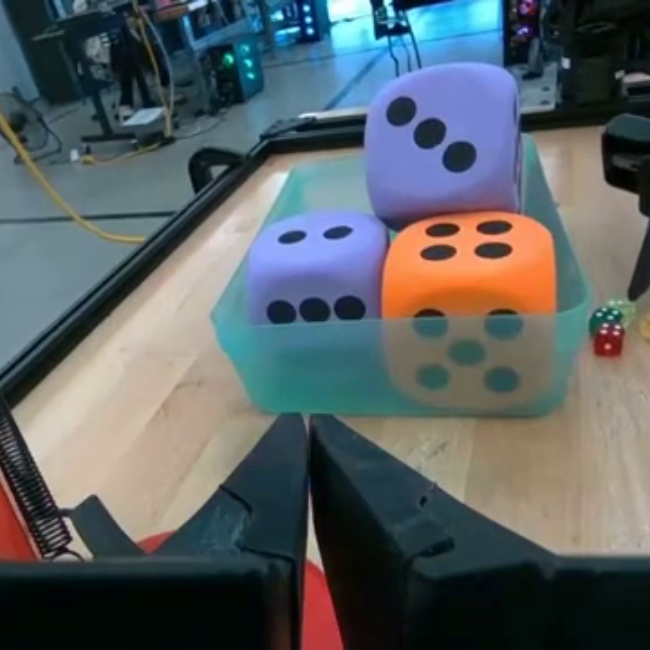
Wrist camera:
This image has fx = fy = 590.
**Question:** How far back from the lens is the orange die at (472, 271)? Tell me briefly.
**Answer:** About 0.269 m.

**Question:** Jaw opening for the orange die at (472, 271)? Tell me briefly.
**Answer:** 0.078 m wide.

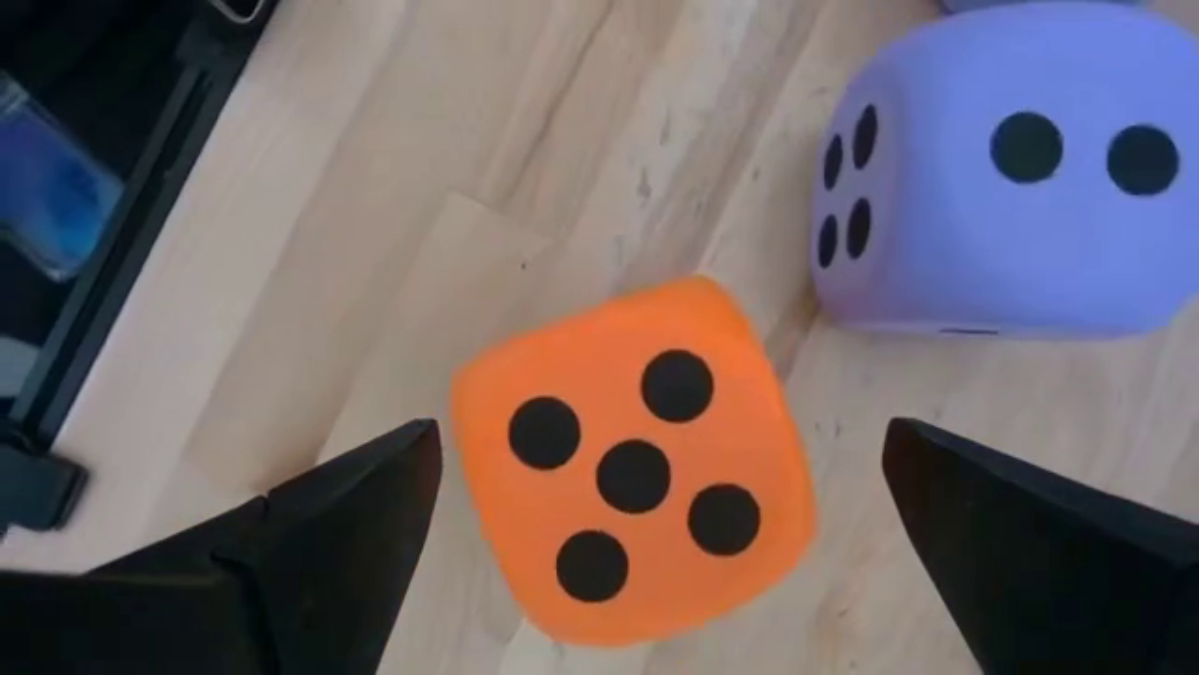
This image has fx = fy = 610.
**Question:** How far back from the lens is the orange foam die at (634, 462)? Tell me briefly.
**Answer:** About 0.140 m.

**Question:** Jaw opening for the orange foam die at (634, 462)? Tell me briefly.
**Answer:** 0.076 m wide.

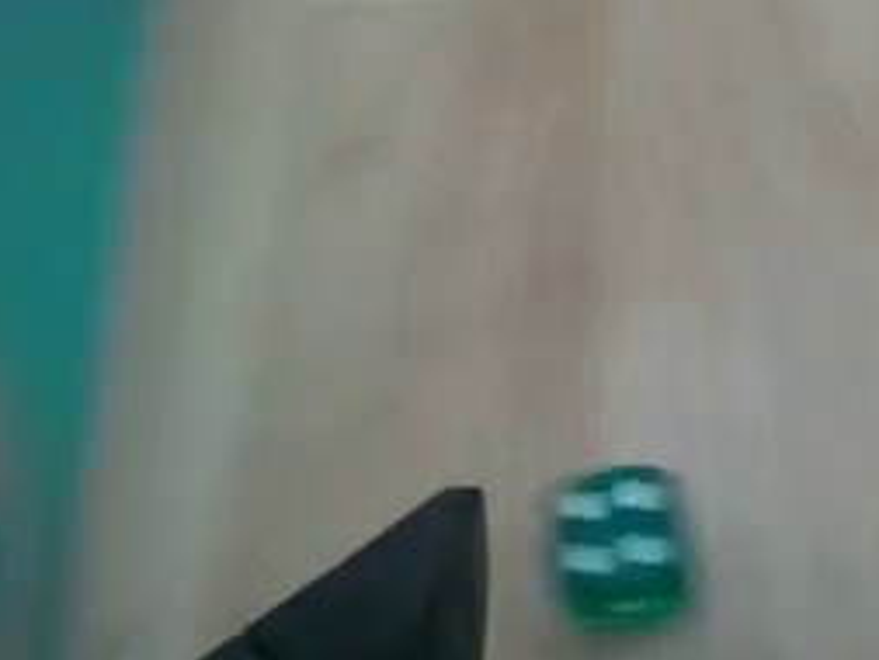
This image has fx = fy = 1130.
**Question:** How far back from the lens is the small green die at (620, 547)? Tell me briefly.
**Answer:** About 0.121 m.

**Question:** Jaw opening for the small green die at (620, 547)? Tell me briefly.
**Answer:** 0.015 m wide.

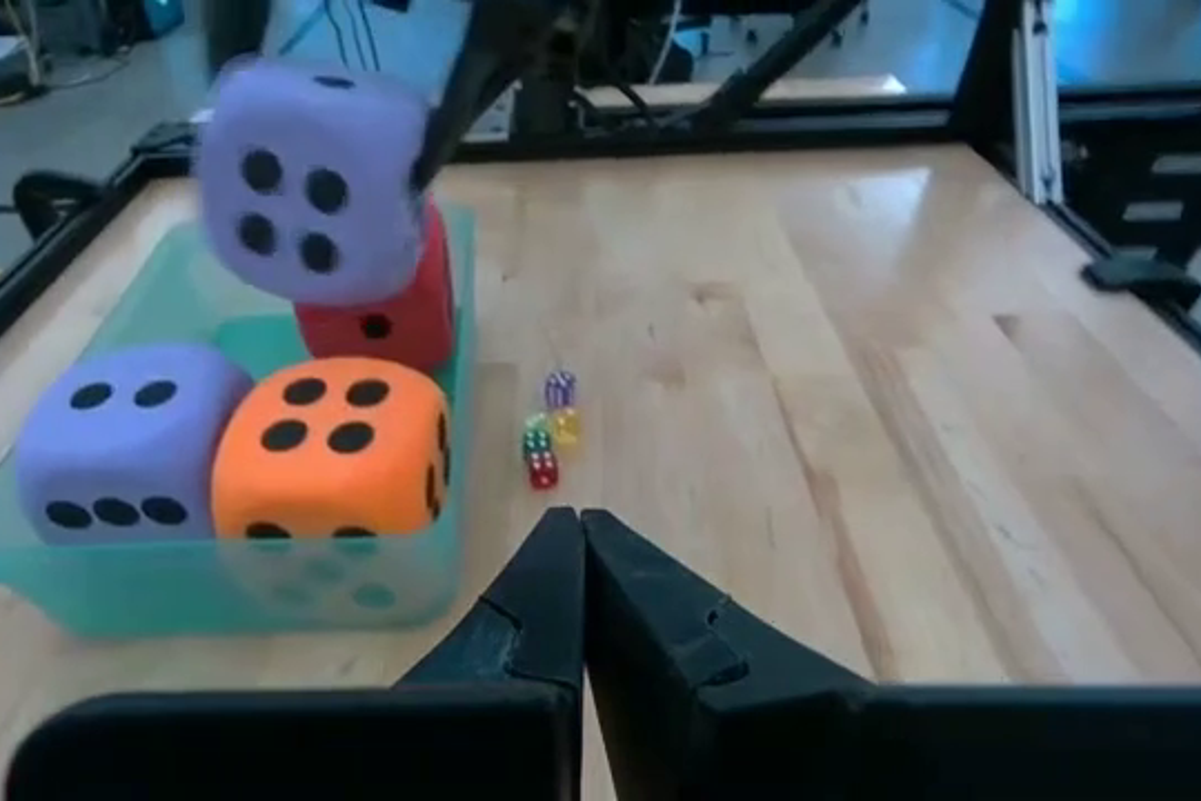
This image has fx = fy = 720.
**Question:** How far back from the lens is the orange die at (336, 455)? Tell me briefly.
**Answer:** About 0.252 m.

